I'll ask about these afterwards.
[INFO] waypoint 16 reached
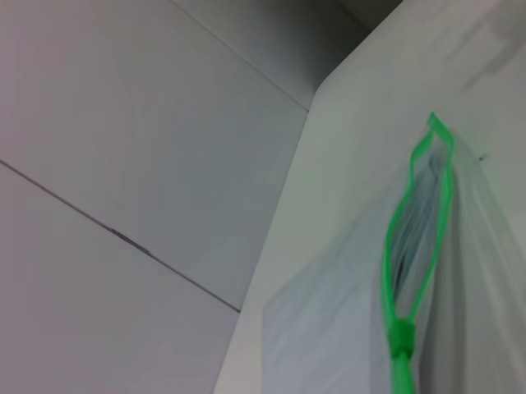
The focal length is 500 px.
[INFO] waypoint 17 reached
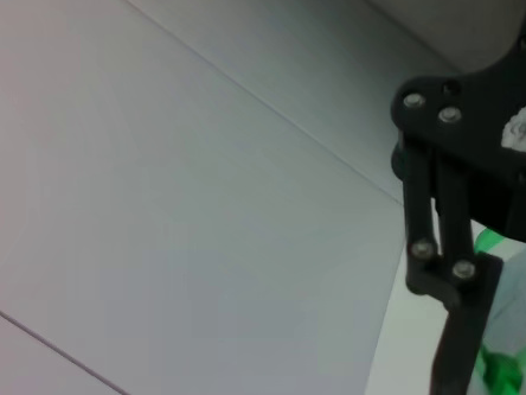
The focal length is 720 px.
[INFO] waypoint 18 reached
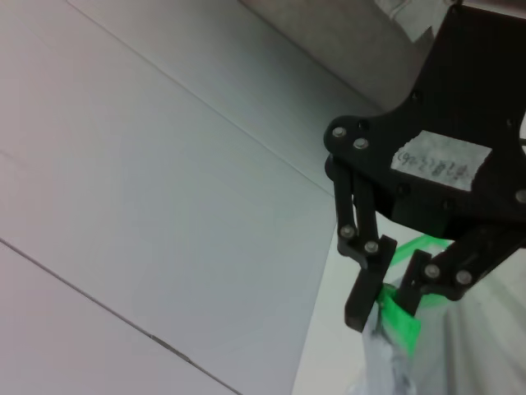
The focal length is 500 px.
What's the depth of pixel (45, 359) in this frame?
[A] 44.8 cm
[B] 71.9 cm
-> A
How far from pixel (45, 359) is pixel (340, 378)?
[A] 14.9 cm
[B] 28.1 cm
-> B
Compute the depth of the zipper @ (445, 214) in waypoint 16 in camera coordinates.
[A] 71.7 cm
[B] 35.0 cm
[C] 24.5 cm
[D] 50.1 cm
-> B
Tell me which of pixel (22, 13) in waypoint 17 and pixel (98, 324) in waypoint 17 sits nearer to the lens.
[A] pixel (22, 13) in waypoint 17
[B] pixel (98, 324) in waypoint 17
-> B
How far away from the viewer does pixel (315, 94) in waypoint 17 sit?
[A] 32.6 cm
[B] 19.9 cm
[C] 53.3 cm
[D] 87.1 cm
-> D
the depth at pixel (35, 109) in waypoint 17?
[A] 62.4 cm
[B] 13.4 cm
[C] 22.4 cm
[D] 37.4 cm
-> A
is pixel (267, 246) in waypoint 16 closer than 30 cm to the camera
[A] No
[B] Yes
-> A
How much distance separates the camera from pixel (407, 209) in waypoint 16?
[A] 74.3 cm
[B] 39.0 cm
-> B
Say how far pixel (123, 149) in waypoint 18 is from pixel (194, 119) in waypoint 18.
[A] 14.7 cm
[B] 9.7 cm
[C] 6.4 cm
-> A
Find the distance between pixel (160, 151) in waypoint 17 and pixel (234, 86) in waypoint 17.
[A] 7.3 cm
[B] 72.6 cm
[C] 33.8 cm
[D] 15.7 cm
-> D
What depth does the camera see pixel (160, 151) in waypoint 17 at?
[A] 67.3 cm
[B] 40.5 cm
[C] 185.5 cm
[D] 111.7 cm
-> A
